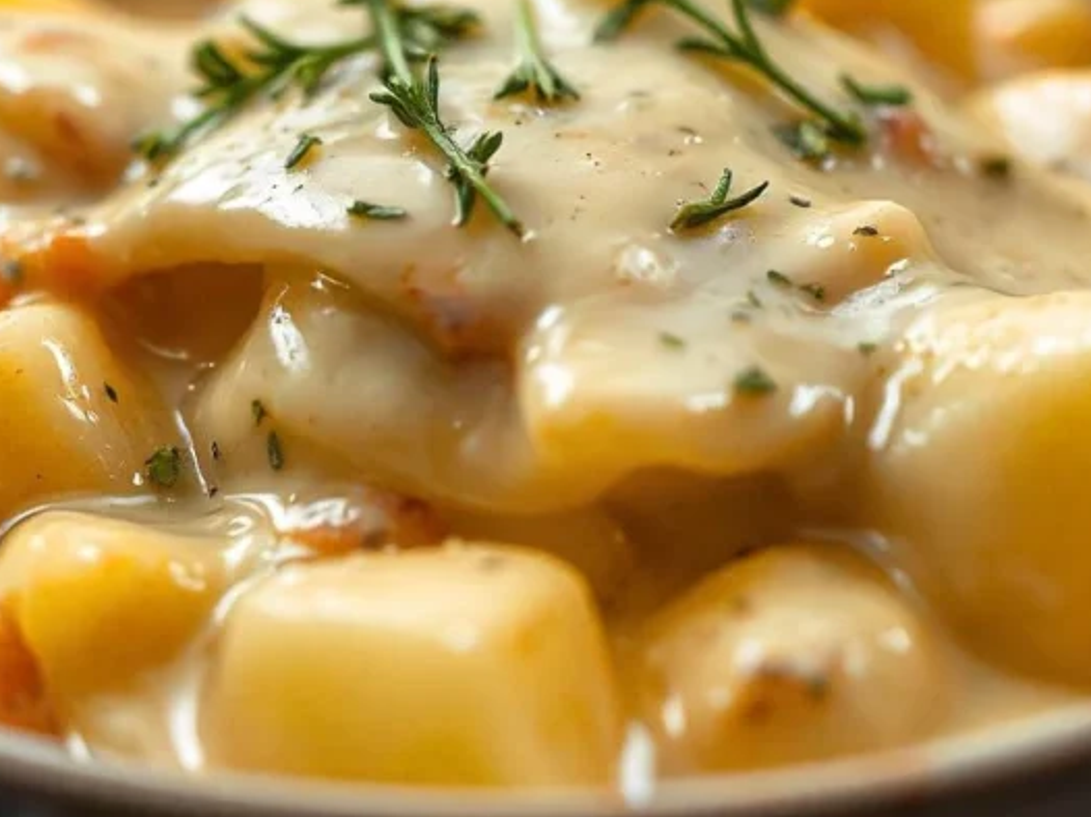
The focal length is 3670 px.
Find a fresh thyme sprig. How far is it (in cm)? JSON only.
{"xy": [285, 71], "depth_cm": 25.4}
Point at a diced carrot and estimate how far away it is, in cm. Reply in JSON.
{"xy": [21, 276], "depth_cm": 24.5}
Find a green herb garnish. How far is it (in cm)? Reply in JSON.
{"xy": [422, 88], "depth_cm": 24.1}
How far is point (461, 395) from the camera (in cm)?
22.8
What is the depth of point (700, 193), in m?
0.235
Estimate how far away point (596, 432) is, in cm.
21.8
